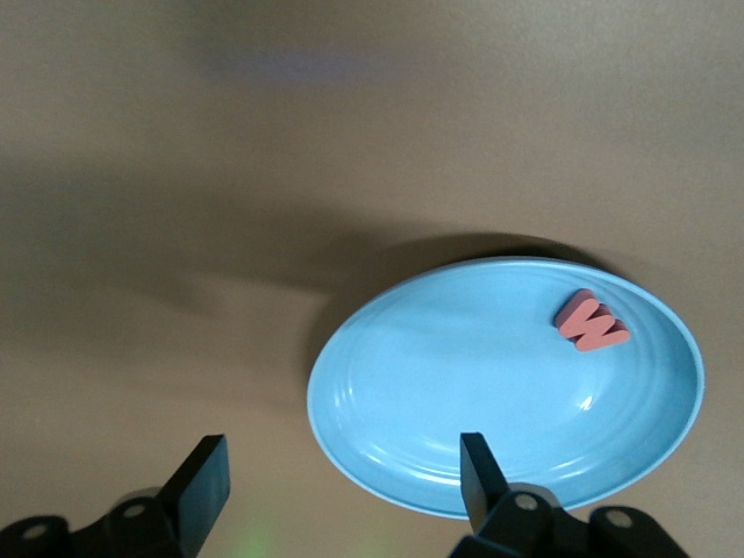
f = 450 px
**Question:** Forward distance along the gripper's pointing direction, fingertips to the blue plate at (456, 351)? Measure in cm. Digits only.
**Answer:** 7.4

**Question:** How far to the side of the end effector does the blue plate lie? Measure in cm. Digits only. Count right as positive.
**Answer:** 5.5

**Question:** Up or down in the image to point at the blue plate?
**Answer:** up

